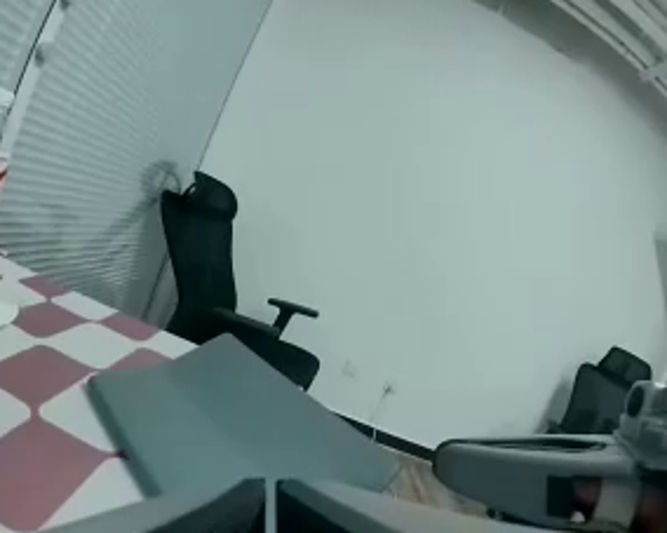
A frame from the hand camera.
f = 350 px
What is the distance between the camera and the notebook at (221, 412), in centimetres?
26 cm or so.

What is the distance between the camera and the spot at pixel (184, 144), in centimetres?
131 cm or so.

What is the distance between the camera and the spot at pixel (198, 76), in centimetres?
116 cm or so.

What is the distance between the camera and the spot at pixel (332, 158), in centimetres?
179 cm or so.

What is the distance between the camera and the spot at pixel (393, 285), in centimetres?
192 cm or so.

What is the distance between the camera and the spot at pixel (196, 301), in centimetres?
131 cm or so.

